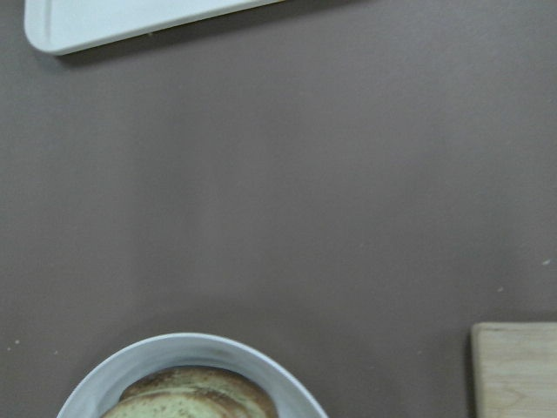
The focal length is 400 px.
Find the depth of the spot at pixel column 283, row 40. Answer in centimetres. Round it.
Roughly 29 centimetres.

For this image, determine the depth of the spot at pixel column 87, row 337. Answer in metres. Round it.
Roughly 0.29 metres.

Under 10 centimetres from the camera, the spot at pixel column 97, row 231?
No.

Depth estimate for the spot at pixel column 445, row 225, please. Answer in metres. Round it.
Roughly 0.24 metres.

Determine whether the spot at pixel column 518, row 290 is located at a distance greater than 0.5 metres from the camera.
No.

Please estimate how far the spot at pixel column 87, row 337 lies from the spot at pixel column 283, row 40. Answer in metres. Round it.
Roughly 0.25 metres.

